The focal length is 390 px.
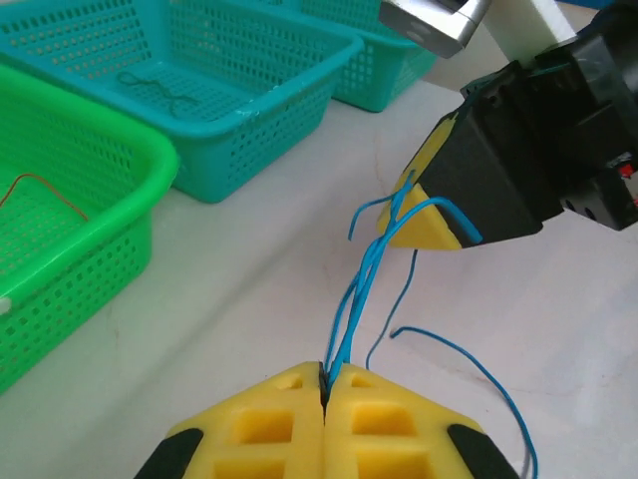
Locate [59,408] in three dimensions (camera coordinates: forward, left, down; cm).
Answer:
(23.7, 15.9, 10.4)

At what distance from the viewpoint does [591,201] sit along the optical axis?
0.478 feet

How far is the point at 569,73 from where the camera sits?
13.0 cm

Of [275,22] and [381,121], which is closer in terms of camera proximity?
[275,22]

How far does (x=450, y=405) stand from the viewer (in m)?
0.26

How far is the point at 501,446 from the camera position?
0.787 feet

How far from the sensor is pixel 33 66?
325 millimetres

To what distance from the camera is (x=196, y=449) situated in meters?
0.06

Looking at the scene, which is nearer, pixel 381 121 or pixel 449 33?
pixel 449 33

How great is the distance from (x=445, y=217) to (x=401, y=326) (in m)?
0.15

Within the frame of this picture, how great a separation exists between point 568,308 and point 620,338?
40 millimetres

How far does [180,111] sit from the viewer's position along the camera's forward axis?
0.48m

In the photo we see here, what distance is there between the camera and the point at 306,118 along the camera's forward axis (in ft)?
1.39

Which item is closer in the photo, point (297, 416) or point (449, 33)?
point (297, 416)

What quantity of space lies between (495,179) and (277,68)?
0.40 m

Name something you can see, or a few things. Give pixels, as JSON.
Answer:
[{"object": "blue cables", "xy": [356, 288]}]

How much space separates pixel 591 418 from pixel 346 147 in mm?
338

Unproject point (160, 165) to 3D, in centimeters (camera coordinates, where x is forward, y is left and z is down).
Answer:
(25.7, 10.4, -4.8)
